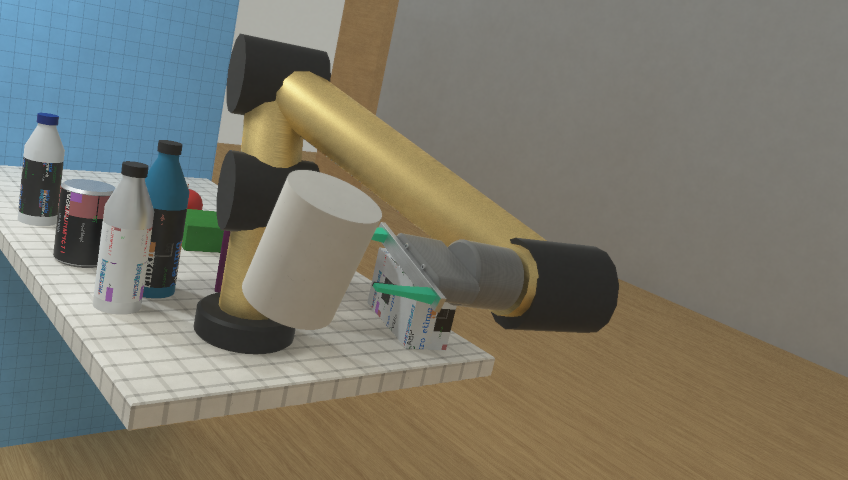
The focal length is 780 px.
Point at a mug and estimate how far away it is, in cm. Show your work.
Location: (310, 250)
Opposite edges: (275, 321), (342, 180)
Span in the image = √((342 − 275)² + (321 − 180)²) = 156 px
Real span ≈ 12.9 cm
Distance = focal length × real span / span in the image = 780 × 12.9 / 156 = 64.5 cm
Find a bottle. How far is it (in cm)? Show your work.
Location: (166, 220)
Opposite edges: (165, 297), (168, 140)
Span in the image = √((168 − 165)² + (297 − 140)²) = 157 px
Real span ≈ 20.9 cm
Distance = focal length × real span / span in the image = 780 × 20.9 / 157 = 103.8 cm
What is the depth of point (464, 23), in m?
5.360
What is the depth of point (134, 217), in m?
0.926
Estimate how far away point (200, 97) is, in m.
1.710
